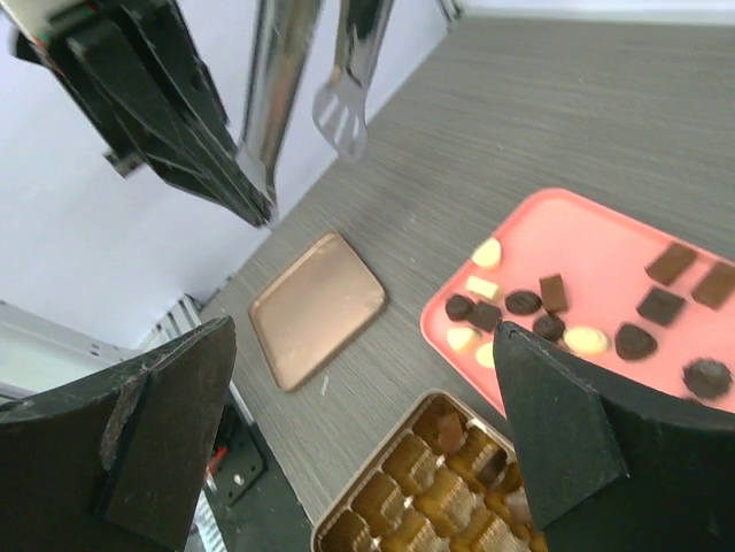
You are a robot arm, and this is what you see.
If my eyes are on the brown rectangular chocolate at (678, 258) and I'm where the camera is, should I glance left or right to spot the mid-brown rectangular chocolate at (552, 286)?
Left
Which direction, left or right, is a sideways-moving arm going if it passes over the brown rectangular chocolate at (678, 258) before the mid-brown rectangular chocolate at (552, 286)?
Left
